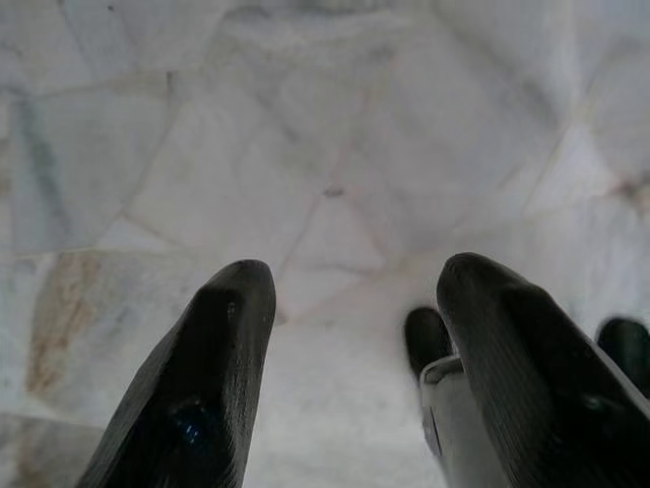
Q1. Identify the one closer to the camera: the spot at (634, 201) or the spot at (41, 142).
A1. the spot at (634, 201)

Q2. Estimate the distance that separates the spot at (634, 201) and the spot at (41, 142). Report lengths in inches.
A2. 44 in

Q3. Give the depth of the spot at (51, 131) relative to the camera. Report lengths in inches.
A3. 34 in

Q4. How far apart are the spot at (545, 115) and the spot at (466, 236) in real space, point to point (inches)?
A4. 9 in

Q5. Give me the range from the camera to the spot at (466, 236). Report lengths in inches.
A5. 26 in

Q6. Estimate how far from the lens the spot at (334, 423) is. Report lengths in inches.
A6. 27 in

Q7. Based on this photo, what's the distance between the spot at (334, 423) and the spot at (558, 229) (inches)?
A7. 19 in

